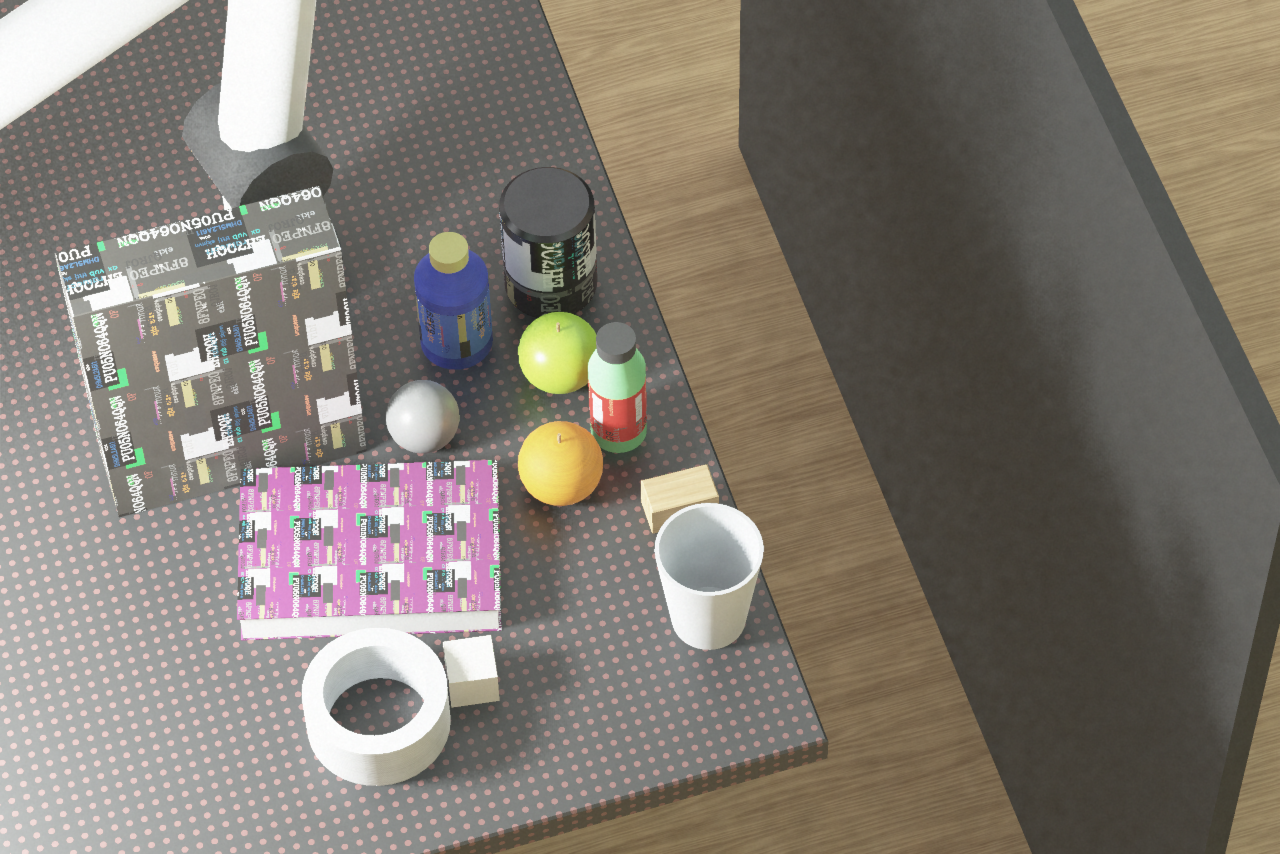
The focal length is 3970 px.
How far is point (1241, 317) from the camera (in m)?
4.248
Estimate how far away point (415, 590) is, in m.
2.977
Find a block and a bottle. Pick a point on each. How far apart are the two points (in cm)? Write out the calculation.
Block: at (676, 494), depth ~ 302.0 cm
Bottle: at (453, 303), depth ~ 305.3 cm
Offset in the image plane ~ 22.5 cm
Depth offset = 305.3 - 302.0 = 3.3 cm
Total distance = sqrt(offset in the image plane**2 + depth offset**2) = sqrt(22.5**2 + 3.3**2) = 22.7 cm
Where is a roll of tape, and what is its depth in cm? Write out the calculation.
Pixel: (364, 664)
Edges: (366, 629), (386, 784)
Size in the image = sqrt((386 - 366)**2 + (784 - 629)**2) = 156 px
True size ~ 11.6 cm
Distance from the camera = focal length * true size / size in the image = 3970 * 11.6 / 156 = 295.2 cm
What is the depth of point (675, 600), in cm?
292.4
